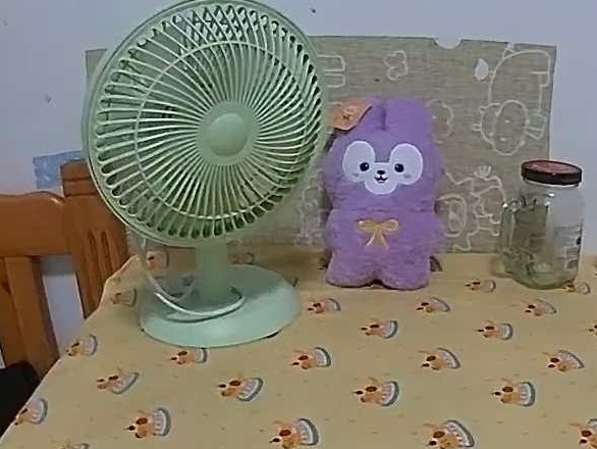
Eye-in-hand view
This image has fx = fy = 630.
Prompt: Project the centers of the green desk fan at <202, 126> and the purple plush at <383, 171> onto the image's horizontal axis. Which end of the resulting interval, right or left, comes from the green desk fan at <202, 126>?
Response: Left

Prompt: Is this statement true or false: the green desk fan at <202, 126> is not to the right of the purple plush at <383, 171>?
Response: True

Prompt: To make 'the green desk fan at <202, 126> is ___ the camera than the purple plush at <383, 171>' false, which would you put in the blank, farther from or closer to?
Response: Farther from

